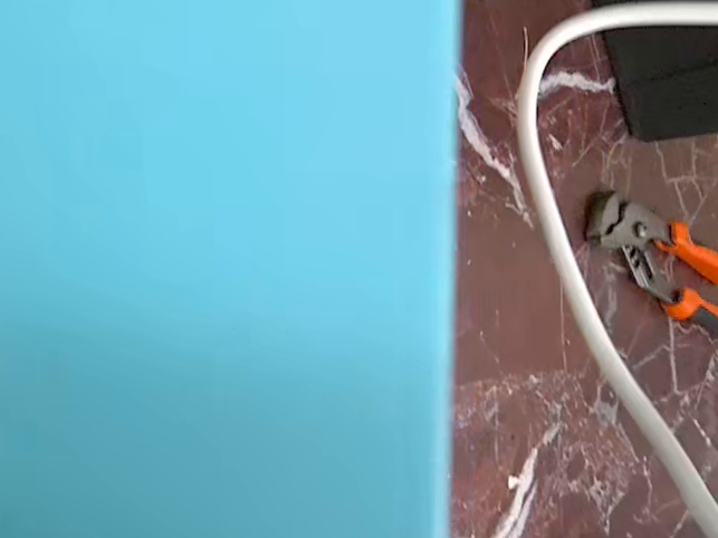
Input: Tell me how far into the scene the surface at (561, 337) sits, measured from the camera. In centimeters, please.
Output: 50.4 centimeters
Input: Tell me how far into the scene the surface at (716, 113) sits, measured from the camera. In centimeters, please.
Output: 53.6 centimeters
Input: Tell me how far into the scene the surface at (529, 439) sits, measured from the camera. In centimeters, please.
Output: 47.4 centimeters
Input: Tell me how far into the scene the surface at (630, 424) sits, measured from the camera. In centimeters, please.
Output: 55.4 centimeters
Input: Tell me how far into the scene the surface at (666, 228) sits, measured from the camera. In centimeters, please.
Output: 58.1 centimeters
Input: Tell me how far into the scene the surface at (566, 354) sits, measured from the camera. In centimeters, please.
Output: 50.5 centimeters
